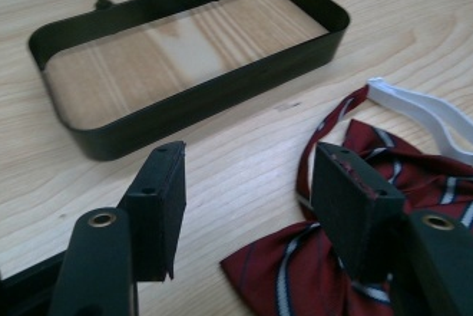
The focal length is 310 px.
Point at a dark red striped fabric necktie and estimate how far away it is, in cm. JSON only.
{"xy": [287, 277], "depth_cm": 13.5}
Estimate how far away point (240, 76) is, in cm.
18.4
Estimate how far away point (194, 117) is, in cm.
19.0
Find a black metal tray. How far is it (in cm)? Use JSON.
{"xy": [108, 141], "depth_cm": 16.5}
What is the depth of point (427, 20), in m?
0.265
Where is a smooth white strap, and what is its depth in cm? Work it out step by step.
Pixel: (420, 107)
Edge pixels: (438, 149), (459, 111)
Size in the image = sqrt((459 - 438)^2 + (149 - 111)^2) = 43 px
Actual size ≈ 2.8 cm
Depth = focal length * actual size / size in the image = 310 * 2.8 / 43 = 20.2 cm
